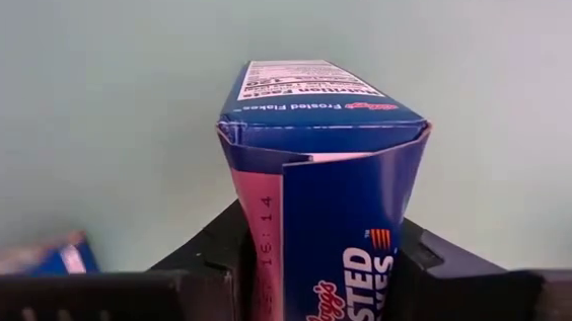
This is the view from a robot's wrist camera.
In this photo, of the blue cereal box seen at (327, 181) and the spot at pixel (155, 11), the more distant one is the spot at pixel (155, 11).
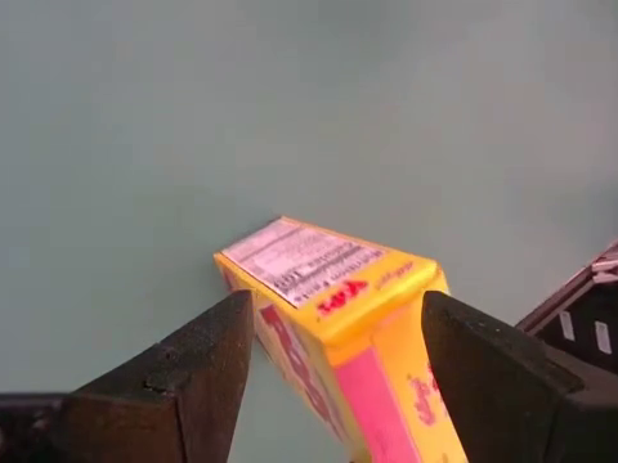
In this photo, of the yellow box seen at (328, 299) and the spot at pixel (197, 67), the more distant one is the spot at pixel (197, 67).
